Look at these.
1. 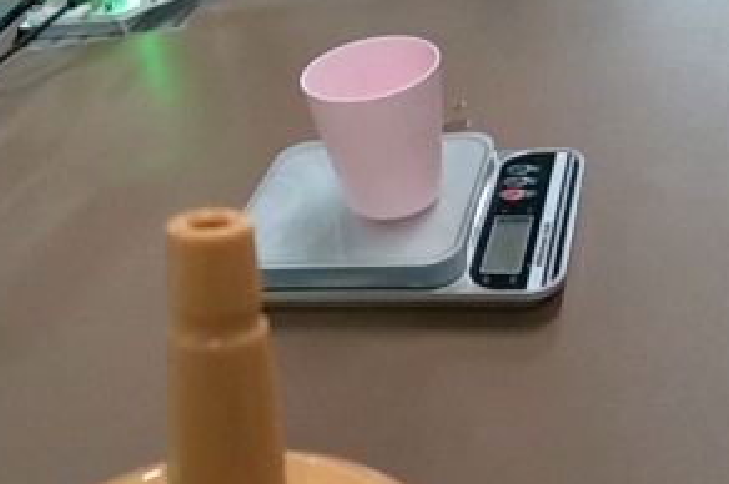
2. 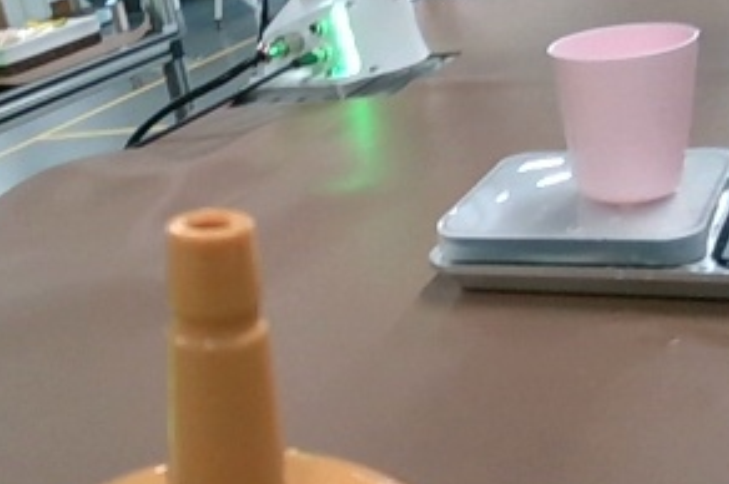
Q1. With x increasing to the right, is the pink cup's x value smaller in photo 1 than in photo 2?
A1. yes

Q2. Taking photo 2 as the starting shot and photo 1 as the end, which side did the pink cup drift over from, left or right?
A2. right

